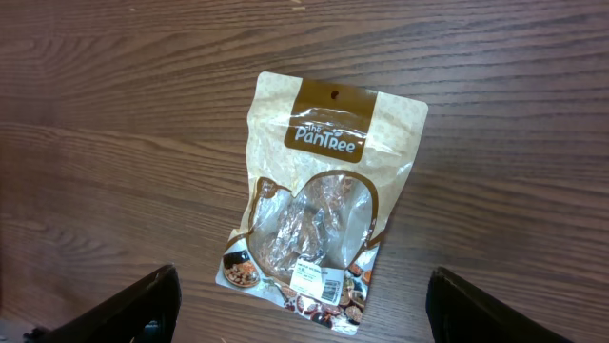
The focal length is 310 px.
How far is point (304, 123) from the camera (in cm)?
27.6
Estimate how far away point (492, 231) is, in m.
0.256
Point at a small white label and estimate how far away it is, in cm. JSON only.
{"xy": [316, 282], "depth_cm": 29.3}
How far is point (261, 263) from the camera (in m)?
0.313
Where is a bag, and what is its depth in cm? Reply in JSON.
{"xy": [333, 141], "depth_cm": 27.2}
